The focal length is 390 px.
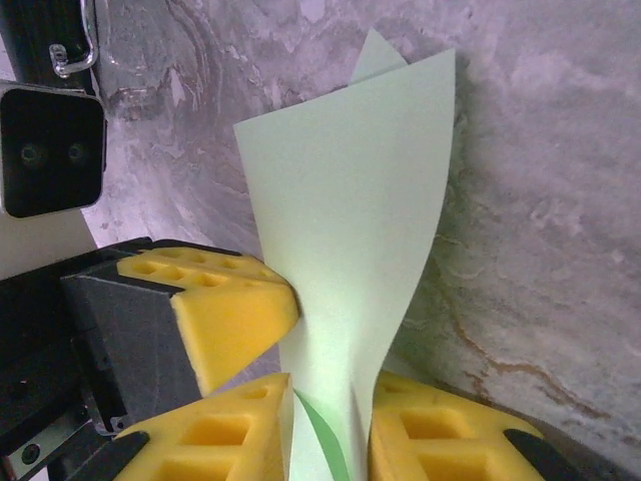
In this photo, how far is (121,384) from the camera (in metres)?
0.133

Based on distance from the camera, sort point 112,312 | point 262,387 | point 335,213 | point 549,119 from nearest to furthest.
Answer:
point 549,119 < point 262,387 < point 335,213 < point 112,312

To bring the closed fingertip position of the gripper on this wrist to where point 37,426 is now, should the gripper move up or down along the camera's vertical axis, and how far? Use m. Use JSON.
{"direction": "down", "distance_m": 0.026}

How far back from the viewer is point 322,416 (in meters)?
0.133

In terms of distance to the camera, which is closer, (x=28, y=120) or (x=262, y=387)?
(x=262, y=387)

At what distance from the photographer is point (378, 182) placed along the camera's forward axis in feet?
0.286

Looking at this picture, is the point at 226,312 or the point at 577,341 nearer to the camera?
the point at 577,341

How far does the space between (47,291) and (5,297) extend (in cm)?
1.3

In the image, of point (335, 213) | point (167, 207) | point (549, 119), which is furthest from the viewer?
point (167, 207)

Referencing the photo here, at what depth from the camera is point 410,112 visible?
7.6 centimetres

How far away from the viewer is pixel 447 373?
0.086 m

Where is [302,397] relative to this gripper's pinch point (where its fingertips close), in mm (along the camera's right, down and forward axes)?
(-8, 22, 51)

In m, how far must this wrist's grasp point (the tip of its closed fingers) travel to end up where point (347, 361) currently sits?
0.021

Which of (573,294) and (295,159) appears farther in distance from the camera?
(295,159)

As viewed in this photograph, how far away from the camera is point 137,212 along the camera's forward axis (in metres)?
0.412

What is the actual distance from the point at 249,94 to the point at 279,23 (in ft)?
0.099

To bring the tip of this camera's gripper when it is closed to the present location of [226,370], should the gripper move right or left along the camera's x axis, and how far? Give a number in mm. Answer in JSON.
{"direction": "left", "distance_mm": 31}

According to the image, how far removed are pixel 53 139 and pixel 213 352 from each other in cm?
9.4

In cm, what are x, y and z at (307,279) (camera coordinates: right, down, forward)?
(-0.4, 1.2, 12.4)

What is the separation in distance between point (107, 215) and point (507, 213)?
755 millimetres

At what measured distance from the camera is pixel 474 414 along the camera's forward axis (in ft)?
0.224

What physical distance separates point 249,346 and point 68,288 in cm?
6.6

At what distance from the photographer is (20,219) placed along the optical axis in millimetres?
131

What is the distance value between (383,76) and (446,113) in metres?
0.018

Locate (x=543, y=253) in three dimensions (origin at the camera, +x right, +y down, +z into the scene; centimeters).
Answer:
(3.5, 0.2, 6.2)

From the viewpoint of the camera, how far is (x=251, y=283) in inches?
5.19

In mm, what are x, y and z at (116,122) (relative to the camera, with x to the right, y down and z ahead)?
(-205, -118, 388)
